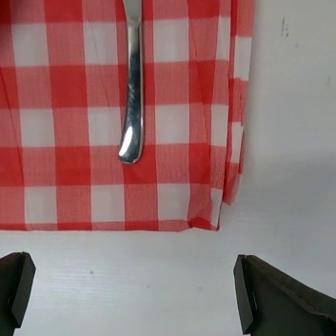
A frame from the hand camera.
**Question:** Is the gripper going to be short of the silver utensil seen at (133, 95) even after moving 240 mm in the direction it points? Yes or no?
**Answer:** No

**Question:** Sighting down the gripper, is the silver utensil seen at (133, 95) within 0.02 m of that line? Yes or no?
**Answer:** No

